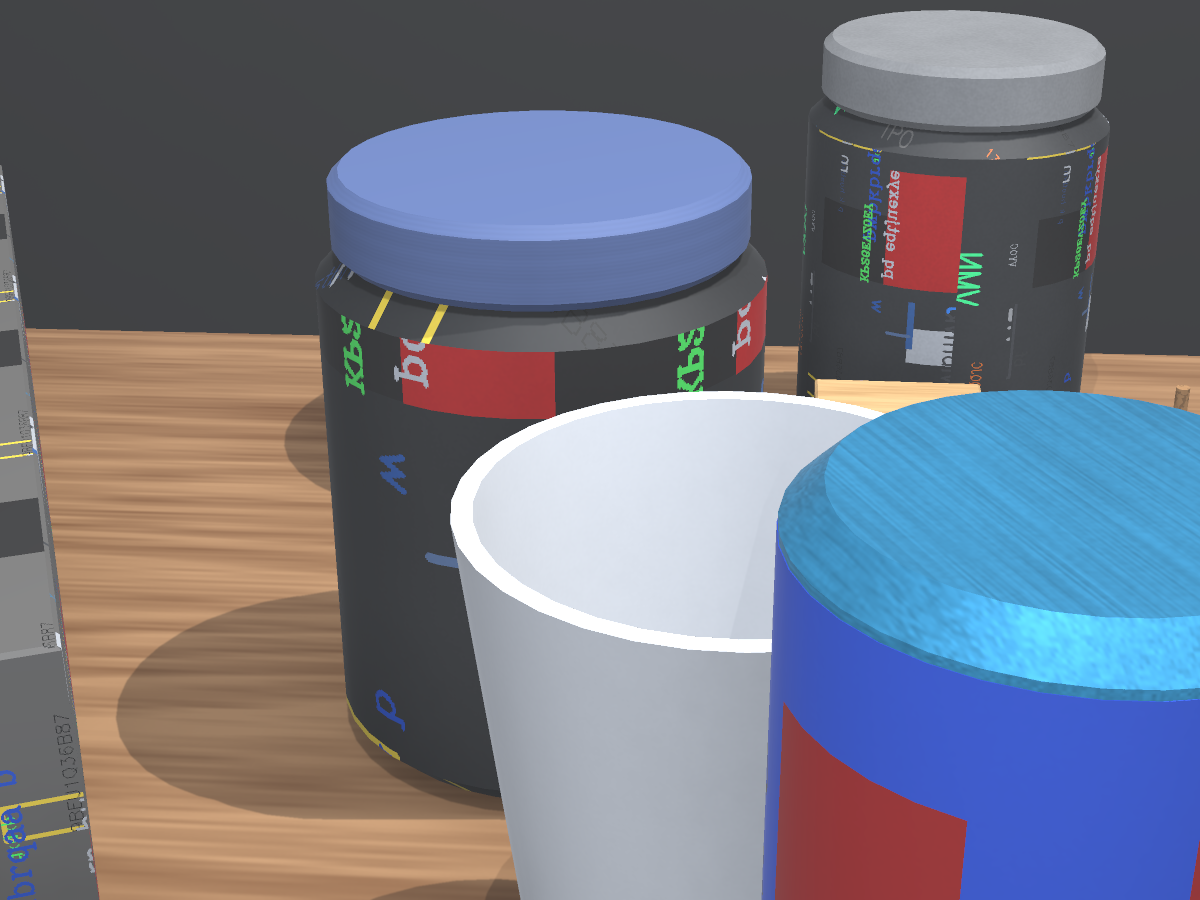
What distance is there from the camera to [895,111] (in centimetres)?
42.7

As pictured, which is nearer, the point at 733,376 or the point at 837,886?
the point at 837,886

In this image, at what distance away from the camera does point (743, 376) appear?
0.326 m

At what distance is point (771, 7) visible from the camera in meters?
0.798

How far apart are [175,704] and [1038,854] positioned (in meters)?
0.260

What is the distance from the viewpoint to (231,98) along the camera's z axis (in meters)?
0.834

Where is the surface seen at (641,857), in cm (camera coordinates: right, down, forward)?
(0.5, 5.3, 23.7)

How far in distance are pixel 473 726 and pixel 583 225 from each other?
9.6cm

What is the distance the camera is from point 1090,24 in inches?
31.14

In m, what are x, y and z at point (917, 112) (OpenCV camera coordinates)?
(0.073, -0.078, 0.424)

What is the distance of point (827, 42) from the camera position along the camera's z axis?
44.8cm

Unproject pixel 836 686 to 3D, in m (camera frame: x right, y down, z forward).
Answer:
(0.020, 0.020, 0.155)

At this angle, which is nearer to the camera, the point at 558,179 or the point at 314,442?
the point at 558,179

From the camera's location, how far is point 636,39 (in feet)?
2.653

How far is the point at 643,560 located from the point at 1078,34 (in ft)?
0.745

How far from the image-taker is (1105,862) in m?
0.148

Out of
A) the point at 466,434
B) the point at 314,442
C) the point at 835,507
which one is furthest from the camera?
the point at 314,442

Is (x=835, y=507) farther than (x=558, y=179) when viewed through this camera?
No

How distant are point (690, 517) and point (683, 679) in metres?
0.072

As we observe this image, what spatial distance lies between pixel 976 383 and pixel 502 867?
0.602 ft

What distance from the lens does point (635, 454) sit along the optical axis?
11.17 inches

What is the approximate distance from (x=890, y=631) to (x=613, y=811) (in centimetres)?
9.5

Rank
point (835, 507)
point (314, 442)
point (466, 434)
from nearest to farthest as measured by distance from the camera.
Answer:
point (835, 507)
point (466, 434)
point (314, 442)
